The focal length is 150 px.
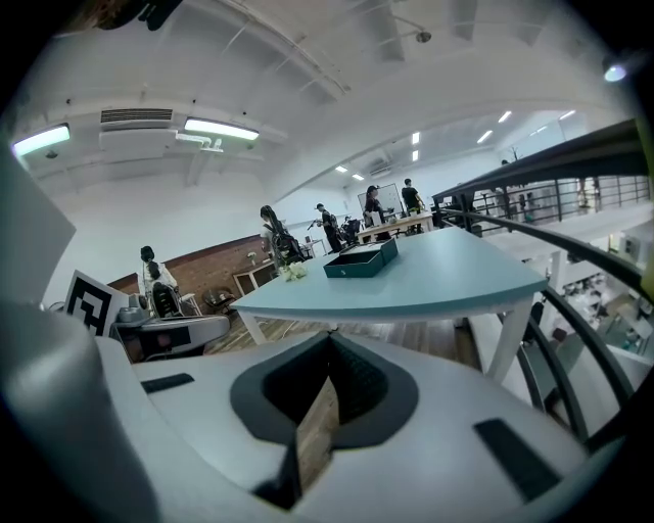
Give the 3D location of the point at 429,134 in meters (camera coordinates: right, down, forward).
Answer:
(3.399, -4.156, 3.788)

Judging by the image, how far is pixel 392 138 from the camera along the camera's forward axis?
6.885 feet

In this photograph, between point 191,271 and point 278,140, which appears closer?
point 191,271

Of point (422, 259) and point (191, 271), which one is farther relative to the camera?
point (191, 271)

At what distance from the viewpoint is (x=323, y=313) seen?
17.02 inches

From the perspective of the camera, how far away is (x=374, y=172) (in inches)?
205.36

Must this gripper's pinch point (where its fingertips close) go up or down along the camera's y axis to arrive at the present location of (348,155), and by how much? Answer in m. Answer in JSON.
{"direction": "up", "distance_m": 1.937}

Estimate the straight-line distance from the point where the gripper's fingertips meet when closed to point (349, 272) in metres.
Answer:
0.483

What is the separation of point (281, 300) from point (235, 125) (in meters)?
2.629

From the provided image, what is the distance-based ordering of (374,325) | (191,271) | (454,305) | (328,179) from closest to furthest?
1. (454,305)
2. (374,325)
3. (191,271)
4. (328,179)

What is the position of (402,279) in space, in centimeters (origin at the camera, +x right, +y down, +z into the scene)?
(21.9, 6.3, 43.1)

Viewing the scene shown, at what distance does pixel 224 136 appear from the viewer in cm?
202.6

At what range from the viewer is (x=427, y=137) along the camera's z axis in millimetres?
3899

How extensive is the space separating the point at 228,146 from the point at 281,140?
1.138 m

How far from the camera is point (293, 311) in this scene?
492 mm

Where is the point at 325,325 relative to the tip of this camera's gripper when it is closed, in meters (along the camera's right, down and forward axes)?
(-0.023, 0.673, 1.482)

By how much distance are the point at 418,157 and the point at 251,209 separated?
568.6 cm

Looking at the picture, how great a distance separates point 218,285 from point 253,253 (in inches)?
40.87

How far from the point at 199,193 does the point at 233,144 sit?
121.0cm

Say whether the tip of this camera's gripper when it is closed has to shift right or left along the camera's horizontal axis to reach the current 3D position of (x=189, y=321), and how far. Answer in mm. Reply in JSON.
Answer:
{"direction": "left", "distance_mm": 140}

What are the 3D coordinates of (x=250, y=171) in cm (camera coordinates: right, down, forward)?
(-203.3, -229.0, 350.5)

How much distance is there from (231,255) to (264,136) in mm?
2576

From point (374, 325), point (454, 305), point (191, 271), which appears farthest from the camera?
point (191, 271)

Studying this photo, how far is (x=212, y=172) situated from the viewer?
2719mm

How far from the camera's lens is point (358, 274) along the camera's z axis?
0.558 m

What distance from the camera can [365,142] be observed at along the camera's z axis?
7.571 feet

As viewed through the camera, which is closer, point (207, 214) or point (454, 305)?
point (454, 305)
